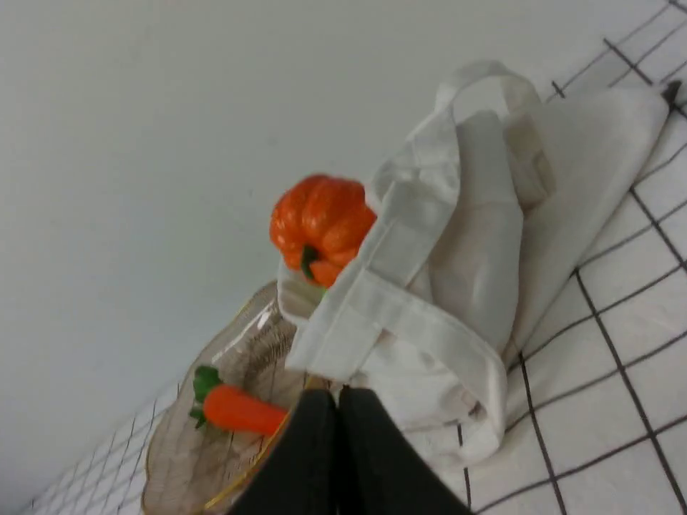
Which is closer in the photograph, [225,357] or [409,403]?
[409,403]

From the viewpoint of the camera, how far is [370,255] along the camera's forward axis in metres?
0.354

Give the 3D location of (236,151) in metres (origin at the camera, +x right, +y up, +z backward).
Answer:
(-0.098, 0.097, -0.594)

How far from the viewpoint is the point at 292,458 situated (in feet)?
0.291

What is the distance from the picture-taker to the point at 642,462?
0.277 meters

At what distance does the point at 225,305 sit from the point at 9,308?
0.245 m

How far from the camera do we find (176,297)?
70.1 cm

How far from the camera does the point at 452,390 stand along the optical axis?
0.345 m

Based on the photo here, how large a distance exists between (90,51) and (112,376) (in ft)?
1.326

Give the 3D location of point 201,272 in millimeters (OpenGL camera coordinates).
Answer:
(-150, -15, -678)

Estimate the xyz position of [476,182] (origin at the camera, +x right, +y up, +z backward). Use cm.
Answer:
(7.7, 4.3, -38.1)

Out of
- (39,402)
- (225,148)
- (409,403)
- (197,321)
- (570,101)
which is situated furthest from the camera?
(39,402)

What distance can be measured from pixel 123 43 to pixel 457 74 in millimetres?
279

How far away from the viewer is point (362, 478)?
85 mm

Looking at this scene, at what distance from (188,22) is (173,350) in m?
0.381

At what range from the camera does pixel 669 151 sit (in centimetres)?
38.2

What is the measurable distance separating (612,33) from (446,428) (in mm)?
339

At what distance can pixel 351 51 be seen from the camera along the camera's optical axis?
537 mm

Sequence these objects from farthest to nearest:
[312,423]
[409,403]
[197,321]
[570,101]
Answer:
1. [197,321]
2. [570,101]
3. [409,403]
4. [312,423]

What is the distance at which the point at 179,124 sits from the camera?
57.7 centimetres

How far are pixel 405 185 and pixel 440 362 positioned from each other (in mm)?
107

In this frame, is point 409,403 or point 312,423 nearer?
point 312,423

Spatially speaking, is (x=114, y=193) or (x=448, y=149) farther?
(x=114, y=193)
